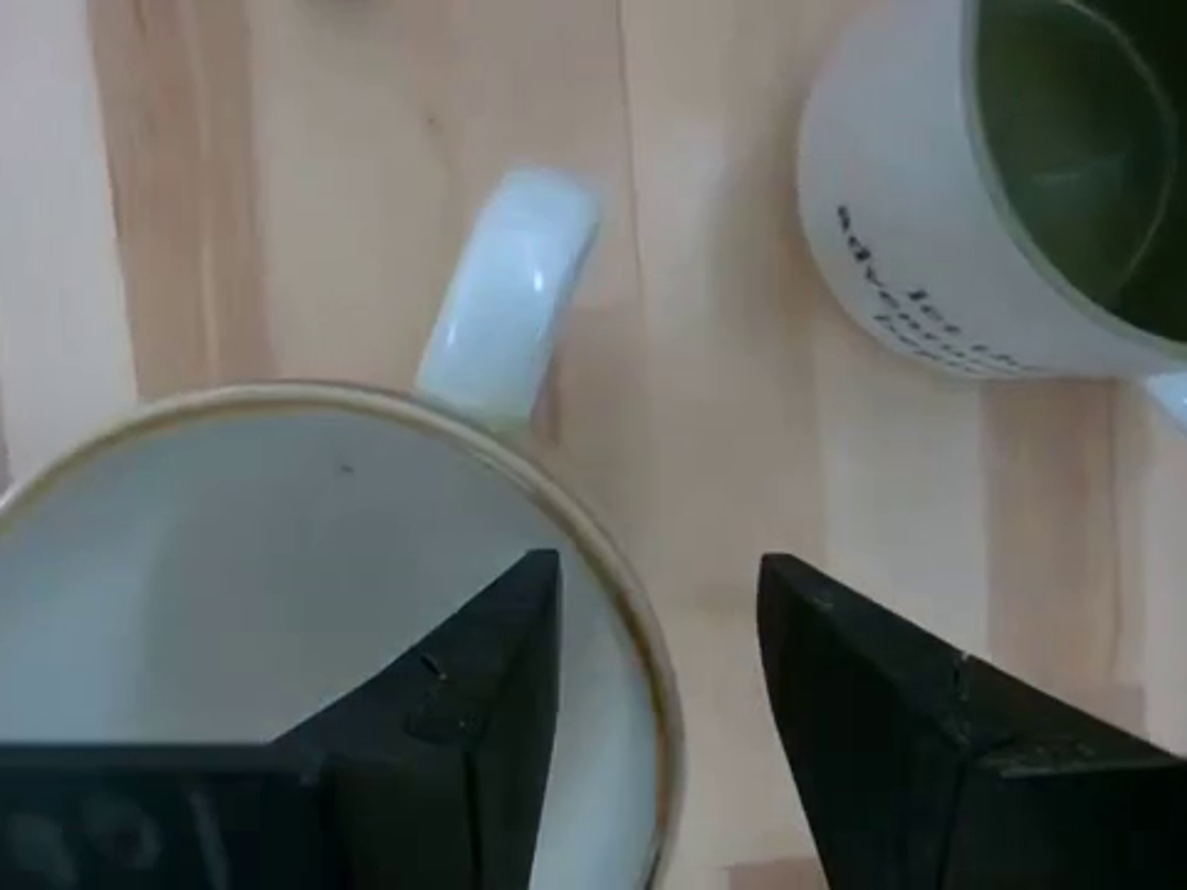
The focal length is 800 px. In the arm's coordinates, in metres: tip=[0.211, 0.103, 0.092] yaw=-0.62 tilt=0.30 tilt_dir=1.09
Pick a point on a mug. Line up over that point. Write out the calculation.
Mug: pixel (1084, 161)
Spot straight below the gripper: (642, 498)
Gap right in the image ~ 0.113 m
Gap up in the image ~ 0.088 m
Image right, in the arm's axes = (cos(yaw), sin(yaw)) = (cos(-0.62), sin(-0.62)) = (0.814, -0.581)
Image up, in the arm's axes = (-sin(yaw), cos(yaw)) = (0.581, 0.814)
Move = gap right * image right + gap up * image up = 0.113 * (0.814, -0.581) + 0.088 * (0.581, 0.814) = (0.143, 0.006) m
Target = tip + move = (0.211, 0.103) + (0.143, 0.006) = (0.354, 0.109) m
Distance to move = sqrt(0.143**2 + 0.006**2) = 0.143 m
Lined up before moving (within 0.02 m)? 0.143 >= 0.02, so no
